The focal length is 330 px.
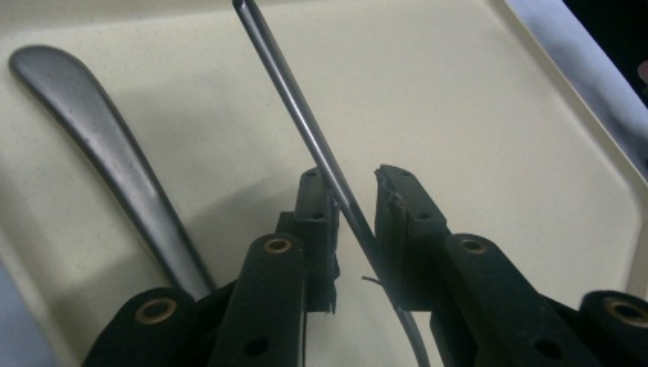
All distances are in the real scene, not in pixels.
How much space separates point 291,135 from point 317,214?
2.74 inches

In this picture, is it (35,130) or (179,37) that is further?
(179,37)

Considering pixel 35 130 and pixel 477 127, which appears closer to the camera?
pixel 35 130

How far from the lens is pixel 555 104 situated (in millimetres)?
293

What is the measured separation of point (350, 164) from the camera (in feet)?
0.494

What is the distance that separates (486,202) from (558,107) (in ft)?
0.576

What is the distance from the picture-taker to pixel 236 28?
149mm

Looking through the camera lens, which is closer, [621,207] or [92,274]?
[92,274]

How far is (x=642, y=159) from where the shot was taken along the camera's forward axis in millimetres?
349

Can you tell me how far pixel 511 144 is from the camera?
22.9 centimetres

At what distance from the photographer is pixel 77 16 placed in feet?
0.368

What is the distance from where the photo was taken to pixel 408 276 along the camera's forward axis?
0.078 meters

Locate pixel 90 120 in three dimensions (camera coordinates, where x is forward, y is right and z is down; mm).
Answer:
(101, -72, -20)

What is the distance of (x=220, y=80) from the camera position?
13.5cm

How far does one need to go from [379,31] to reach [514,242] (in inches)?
5.82

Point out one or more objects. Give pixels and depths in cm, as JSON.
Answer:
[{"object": "tray", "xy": [495, 153], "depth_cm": 21.5}]

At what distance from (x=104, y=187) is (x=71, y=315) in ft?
0.119

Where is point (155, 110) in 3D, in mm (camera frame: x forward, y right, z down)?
(117, -60, -26)
